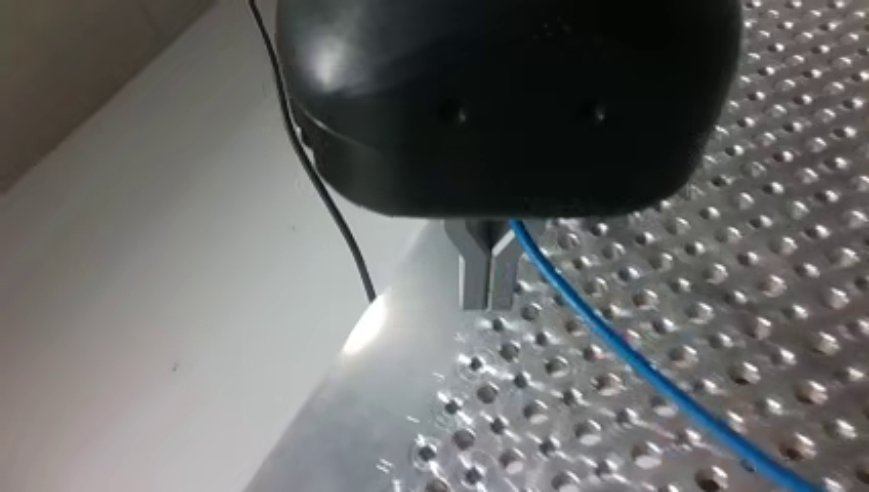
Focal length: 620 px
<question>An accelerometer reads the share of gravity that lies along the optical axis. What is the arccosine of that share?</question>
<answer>46 deg</answer>
